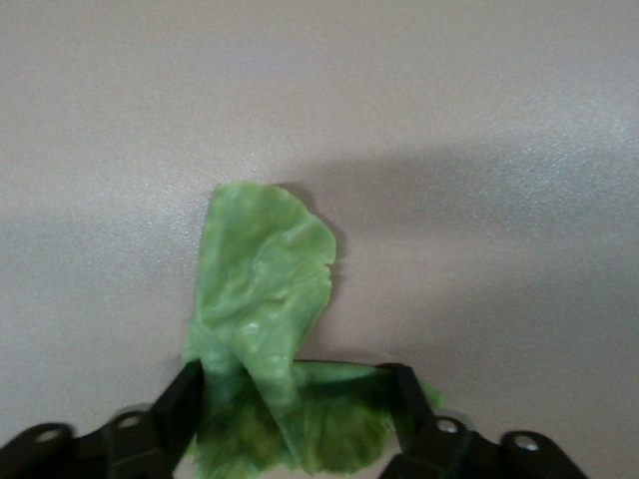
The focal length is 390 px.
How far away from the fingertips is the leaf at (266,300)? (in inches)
2.2

